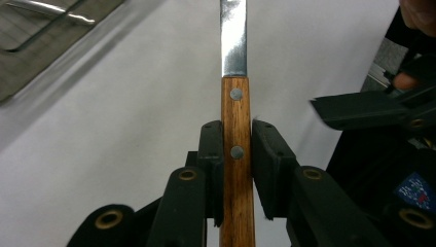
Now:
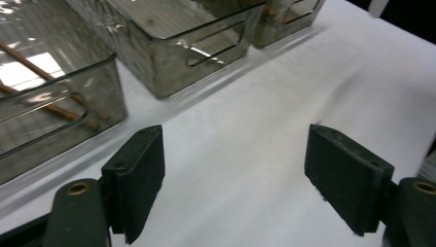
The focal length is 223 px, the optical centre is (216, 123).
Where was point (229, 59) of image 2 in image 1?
[98, 11]
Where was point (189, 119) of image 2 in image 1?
[51, 129]
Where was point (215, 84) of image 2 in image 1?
[85, 60]
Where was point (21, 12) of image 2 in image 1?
out of view
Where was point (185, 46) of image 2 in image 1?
out of view
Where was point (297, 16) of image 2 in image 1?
out of view
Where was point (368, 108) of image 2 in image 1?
[297, 50]
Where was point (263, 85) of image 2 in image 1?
[158, 46]
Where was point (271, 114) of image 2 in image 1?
[171, 90]
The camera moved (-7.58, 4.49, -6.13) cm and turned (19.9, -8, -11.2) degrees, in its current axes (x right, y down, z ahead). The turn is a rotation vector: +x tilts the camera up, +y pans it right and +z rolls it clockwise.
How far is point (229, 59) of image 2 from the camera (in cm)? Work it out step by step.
Match in image 1: (98, 11)
Lens distortion: small
Without the rotation = (98, 11) rotated by (-19.9, 8, 11.2) degrees = (159, 85)
Disparity in x = 159 − 229 = -70 px
Pixels from centre = 159 − 216 = -57 px
Depth = (focal length × move right − pixels from centre × move ahead) ÷ disparity = (223 × (-7.58) − (-57) × (-6.13)) ÷ (-70) = (-1690.34 − 349.41) ÷ (-70) = -2039.75 ÷ (-70) = 29.1 cm
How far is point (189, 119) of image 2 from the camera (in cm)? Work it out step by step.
Match in image 1: (51, 129)
Lens distortion: small
Without the rotation = (51, 129) rotated by (-19.9, 8, 11.2) degrees = (83, 177)
Disparity in x = 83 − 189 = -106 px
Pixels from centre = 83 − 216 = -133 px
Depth = (focal length × move right − pixels from centre × move ahead) ÷ disparity = (223 × (-7.58) − (-133) × (-6.13)) ÷ (-106) = (-1690.34 − 815.29) ÷ (-106) = -2505.63 ÷ (-106) = 23.6 cm
